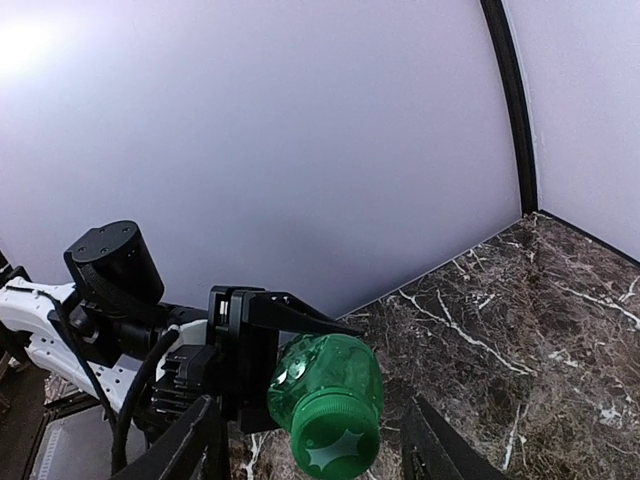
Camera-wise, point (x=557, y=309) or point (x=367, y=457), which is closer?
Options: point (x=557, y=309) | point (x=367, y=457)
point (x=367, y=457)
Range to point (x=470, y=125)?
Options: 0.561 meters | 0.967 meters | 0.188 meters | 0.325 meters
0.561 meters
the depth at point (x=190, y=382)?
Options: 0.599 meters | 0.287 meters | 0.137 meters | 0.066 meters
0.137 meters
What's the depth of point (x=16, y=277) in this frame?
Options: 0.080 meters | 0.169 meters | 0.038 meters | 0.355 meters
0.355 meters
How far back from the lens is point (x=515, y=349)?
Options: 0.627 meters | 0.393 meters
0.393 meters
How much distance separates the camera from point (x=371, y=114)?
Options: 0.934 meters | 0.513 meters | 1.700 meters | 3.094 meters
0.513 meters
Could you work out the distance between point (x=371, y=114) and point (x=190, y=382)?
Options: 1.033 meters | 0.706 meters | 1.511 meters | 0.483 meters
0.483 meters
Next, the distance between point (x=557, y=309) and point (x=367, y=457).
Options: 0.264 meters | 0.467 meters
0.467 meters
